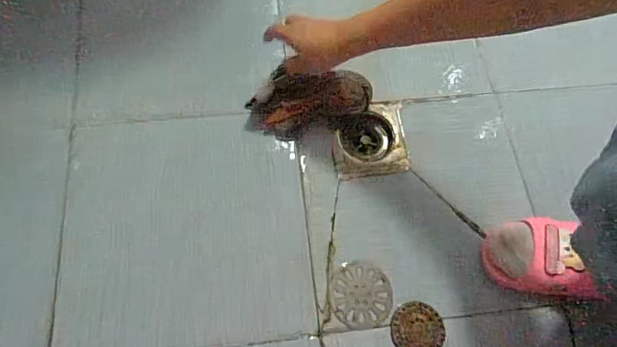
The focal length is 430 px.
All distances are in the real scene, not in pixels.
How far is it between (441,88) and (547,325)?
1.124 ft

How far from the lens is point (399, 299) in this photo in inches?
20.93

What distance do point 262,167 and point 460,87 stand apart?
1.036 ft

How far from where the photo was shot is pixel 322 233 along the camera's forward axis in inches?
22.23

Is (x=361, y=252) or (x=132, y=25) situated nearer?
(x=361, y=252)

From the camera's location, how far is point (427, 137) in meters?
0.62

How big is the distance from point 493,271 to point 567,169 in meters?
0.21

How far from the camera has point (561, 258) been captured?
506mm

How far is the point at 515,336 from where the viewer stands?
0.51 meters

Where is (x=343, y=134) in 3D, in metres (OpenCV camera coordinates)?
(0.049, -0.055, 0.604)

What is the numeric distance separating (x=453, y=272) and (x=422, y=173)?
13.6 centimetres

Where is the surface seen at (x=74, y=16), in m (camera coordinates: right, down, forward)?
(-0.389, -0.261, 0.709)

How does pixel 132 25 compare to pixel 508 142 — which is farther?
pixel 132 25

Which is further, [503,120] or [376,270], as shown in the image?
[503,120]

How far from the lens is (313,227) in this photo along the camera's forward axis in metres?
0.57

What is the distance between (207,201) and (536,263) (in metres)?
0.42

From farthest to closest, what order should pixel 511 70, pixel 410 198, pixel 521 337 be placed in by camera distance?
pixel 511 70 > pixel 410 198 > pixel 521 337

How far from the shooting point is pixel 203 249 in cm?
56.6

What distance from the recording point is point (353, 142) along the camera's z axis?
1.982ft

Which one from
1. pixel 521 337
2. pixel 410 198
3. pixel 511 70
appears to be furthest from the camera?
pixel 511 70

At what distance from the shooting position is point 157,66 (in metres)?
0.80

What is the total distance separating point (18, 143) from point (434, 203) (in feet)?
1.81

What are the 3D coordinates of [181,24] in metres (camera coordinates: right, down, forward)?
(-0.231, -0.271, 0.779)
